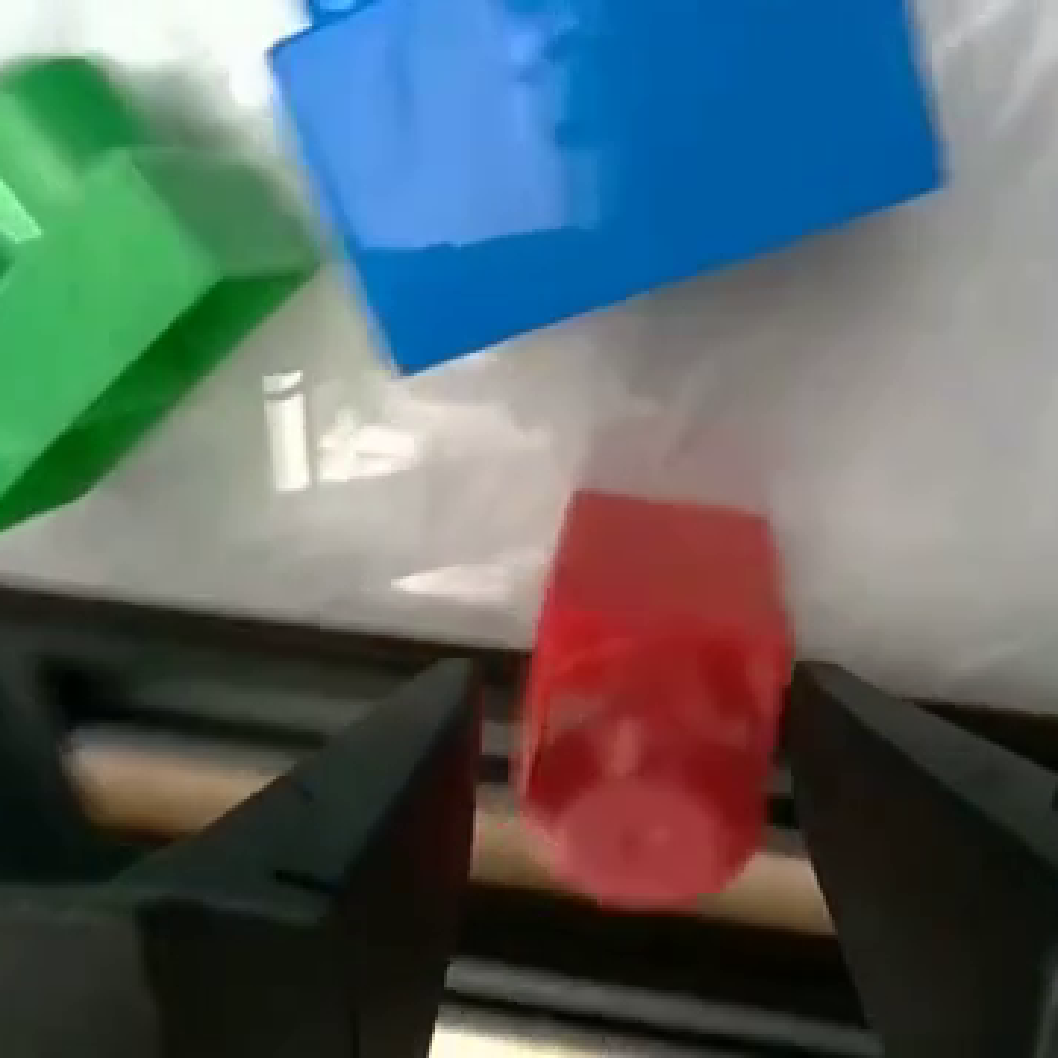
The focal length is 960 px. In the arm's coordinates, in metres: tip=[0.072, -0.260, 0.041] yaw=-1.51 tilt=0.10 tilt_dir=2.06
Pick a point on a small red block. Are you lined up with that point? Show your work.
Small red block: at (653, 683)
Where the gripper would land: (608, 550)
Gap right in the picture: about 0.006 m
Gap up in the picture: about 0.010 m (as if seen from straight overhead; perspective puts the point's pixel below the landing spot)
Picture right, in the arm's axes = (cos(yaw), sin(yaw)) = (cos(-1.51), sin(-1.51)) = (0.061, -0.998)
Picture up, in the arm's axes = (-sin(yaw), cos(yaw)) = (0.998, 0.061)
Move = gap right * picture right + gap up * picture up = 0.006 * (0.061, -0.998) + 0.010 * (0.998, 0.061) = (0.010, -0.005) m
Target = tip + move = (0.072, -0.260) + (0.010, -0.005) = (0.082, -0.265) m
Length of the move = sqrt(0.010^2 + (-0.005)^2) = 0.011 m
Lined up (within 0.02 m)? 0.011 < 0.02, so yes
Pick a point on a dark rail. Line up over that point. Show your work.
Dark rail: at (13, 630)
Where the gripper would land: (608, 550)
Gap right in the picture: about -0.096 m
Gap up in the picture: about -0.012 m
Picture right, in the arm's axes = (cos(yaw), sin(yaw)) = (cos(-1.51), sin(-1.51)) = (0.061, -0.998)
Picture up, in the arm's axes = (-sin(yaw), cos(yaw)) = (0.998, 0.061)
Move = gap right * picture right + gap up * picture up = -0.096 * (0.061, -0.998) + (-0.012) * (0.998, 0.061) = (-0.018, 0.095) m
Target = tip + move = (0.072, -0.260) + (-0.018, 0.095) = (0.054, -0.165) m
Length of the move = sqrt((-0.018)^2 + 0.095^2) = 0.097 m
Already lined up (within 0.02 m)? 0.097 >= 0.02, so no
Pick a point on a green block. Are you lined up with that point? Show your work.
Green block: at (54, 307)
Where the gripper would land: (608, 550)
Gap right in the picture: about -0.068 m
Gap up in the picture: about 0.042 m
Picture right, in the arm's axes = (cos(yaw), sin(yaw)) = (cos(-1.51), sin(-1.51)) = (0.061, -0.998)
Picture up, in the arm's axes = (-sin(yaw), cos(yaw)) = (0.998, 0.061)
Move = gap right * picture right + gap up * picture up = -0.068 * (0.061, -0.998) + 0.042 * (0.998, 0.061) = (0.038, 0.070) m
Target = tip + move = (0.072, -0.260) + (0.038, 0.070) = (0.110, -0.190) m
Length of the move = sqrt(0.038^2 + 0.070^2) = 0.080 m
Lined up (within 0.02 m)? 0.080 >= 0.02, so no
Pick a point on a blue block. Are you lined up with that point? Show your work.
Blue block: at (612, 148)
Where the gripper would land: (608, 550)
Gap right in the picture: about 0.000 m
Gap up in the picture: about 0.059 m
Picture right, in the arm's axes = (cos(yaw), sin(yaw)) = (cos(-1.51), sin(-1.51)) = (0.061, -0.998)
Picture up, in the arm's axes = (-sin(yaw), cos(yaw)) = (0.998, 0.061)
Move = gap right * picture right + gap up * picture up = 0.000 * (0.061, -0.998) + 0.059 * (0.998, 0.061) = (0.059, 0.004) m
Target = tip + move = (0.072, -0.260) + (0.059, 0.004) = (0.131, -0.256) m
Length of the move = sqrt(0.059^2 + 0.004^2) = 0.059 m
Lined up (within 0.02 m)? 0.059 >= 0.02, so no
